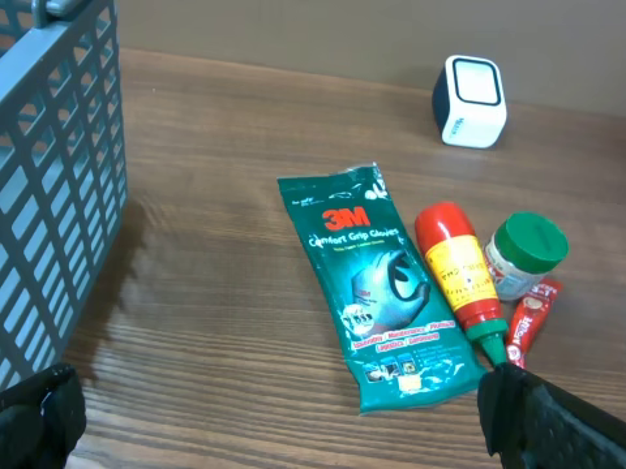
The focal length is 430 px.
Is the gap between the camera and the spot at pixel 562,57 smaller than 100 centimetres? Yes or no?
Yes
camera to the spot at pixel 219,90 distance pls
65.2 centimetres
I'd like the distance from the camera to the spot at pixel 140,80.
63.5 centimetres
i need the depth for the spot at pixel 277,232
49.5 centimetres
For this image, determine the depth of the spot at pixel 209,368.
38.1 centimetres
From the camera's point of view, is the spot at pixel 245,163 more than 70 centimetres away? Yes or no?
No
